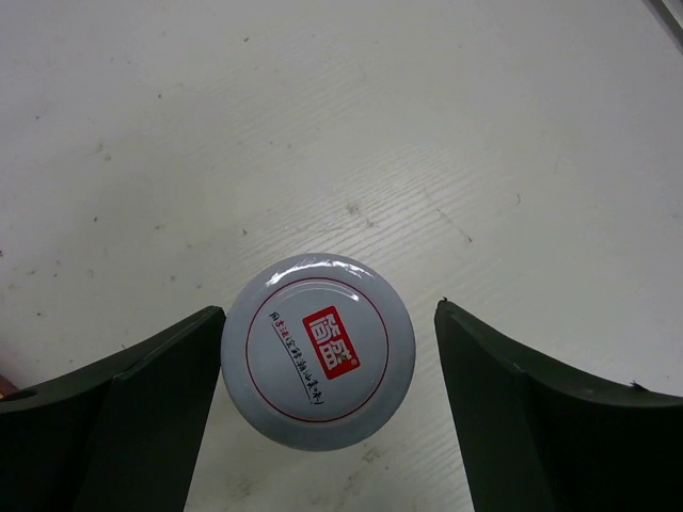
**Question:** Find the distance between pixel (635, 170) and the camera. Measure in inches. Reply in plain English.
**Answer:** The depth of pixel (635, 170) is 9.6 inches.

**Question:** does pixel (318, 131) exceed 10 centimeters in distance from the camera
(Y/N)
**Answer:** Y

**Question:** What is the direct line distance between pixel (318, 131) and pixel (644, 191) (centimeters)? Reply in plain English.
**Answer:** The actual distance between pixel (318, 131) and pixel (644, 191) is close to 19.4 centimeters.

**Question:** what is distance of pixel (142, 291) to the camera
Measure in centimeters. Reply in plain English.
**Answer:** Seen from the camera, pixel (142, 291) lies at a depth of 22.5 centimeters.

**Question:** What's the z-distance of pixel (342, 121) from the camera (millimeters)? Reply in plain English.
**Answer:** Measured from the camera, pixel (342, 121) is 244 millimeters away.

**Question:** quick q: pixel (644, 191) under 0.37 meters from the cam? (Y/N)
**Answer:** Y

